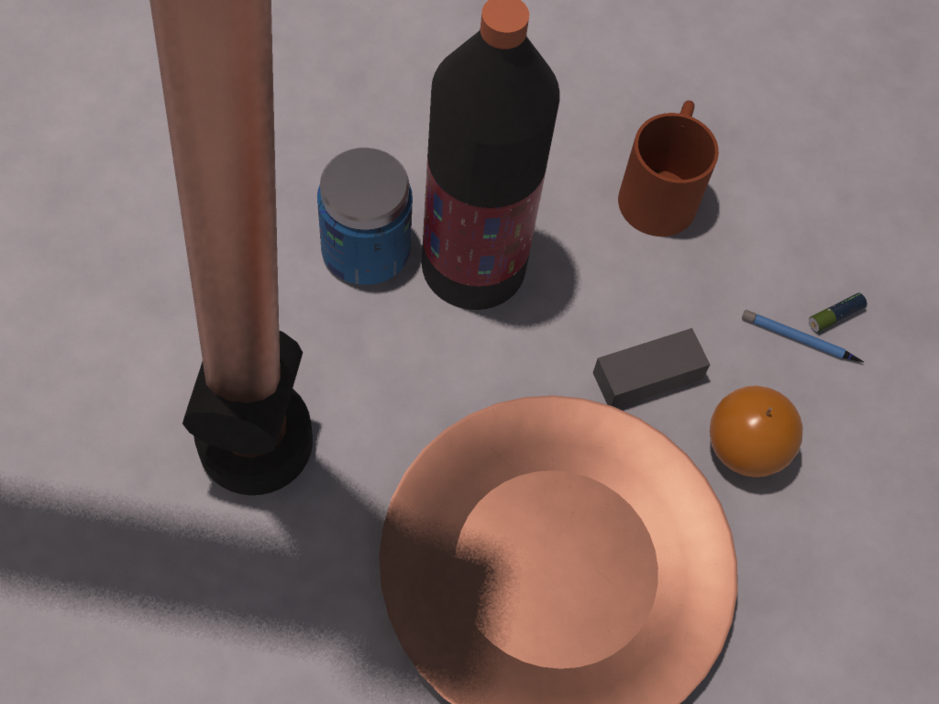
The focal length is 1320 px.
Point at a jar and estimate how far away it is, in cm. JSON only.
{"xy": [365, 215], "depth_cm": 100.1}
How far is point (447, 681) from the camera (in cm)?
92.9
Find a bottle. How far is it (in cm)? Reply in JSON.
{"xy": [487, 159], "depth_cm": 89.3}
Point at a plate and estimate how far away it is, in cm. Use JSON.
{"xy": [557, 559], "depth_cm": 98.9}
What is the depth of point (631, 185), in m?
1.094
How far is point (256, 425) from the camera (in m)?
0.888
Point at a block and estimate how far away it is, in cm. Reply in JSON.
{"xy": [651, 368], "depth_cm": 103.9}
